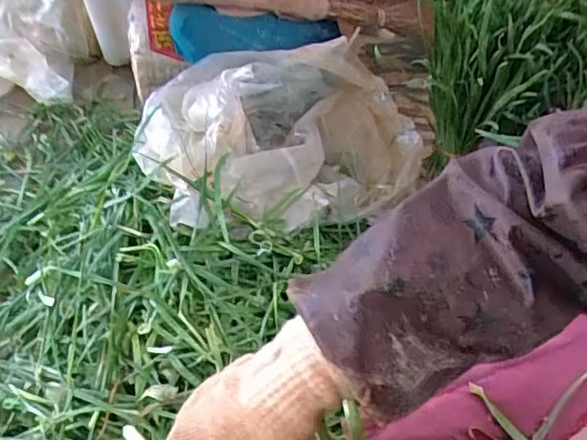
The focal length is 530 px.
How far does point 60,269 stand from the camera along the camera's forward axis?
766 mm

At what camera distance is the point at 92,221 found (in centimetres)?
81.7

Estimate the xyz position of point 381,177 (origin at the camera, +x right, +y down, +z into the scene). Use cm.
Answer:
(17.1, -8.3, 102.7)

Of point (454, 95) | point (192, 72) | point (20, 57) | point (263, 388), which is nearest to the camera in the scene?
point (263, 388)

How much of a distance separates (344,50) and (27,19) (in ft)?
2.35

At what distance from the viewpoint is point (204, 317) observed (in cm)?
68.3

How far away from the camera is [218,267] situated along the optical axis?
73.2cm

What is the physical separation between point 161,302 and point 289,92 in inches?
18.91

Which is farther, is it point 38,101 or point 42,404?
point 38,101

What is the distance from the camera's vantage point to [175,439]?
29.5 centimetres

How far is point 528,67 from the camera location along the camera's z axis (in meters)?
0.77

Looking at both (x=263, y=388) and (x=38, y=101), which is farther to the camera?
(x=38, y=101)

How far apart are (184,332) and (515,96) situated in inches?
22.78

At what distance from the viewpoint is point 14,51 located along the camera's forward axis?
3.560ft

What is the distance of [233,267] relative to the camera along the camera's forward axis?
0.73m

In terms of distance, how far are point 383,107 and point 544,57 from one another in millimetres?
330

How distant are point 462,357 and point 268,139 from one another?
793mm

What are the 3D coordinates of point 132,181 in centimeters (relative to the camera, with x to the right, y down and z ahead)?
(-26.7, -6.4, 87.9)

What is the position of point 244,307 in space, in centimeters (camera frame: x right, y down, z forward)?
(-6.3, 11.4, 68.9)

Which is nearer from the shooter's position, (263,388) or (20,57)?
(263,388)

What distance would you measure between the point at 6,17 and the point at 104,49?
0.753 ft

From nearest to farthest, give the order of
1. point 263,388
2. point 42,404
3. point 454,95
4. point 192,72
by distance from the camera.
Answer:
point 263,388 → point 42,404 → point 454,95 → point 192,72

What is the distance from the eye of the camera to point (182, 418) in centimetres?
30.1
